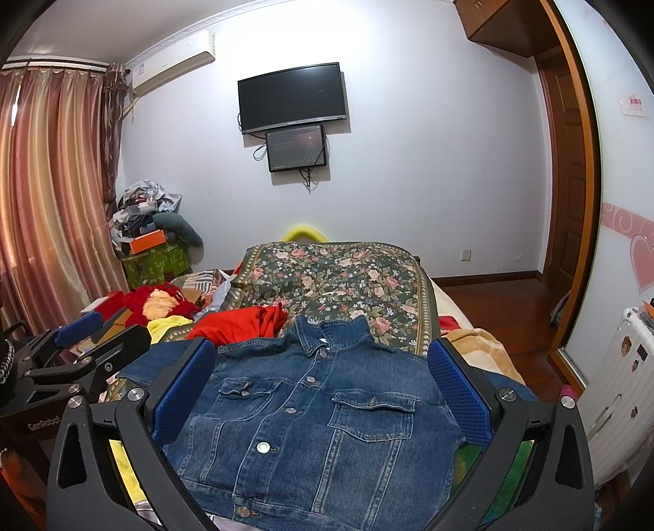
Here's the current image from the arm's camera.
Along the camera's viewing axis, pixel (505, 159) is 5 feet out.
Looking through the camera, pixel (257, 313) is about 2 feet away.
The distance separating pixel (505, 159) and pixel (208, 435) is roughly 7 feet.
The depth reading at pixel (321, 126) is 5 feet.
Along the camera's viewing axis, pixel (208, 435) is 1 foot out.
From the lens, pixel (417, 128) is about 5 feet away.
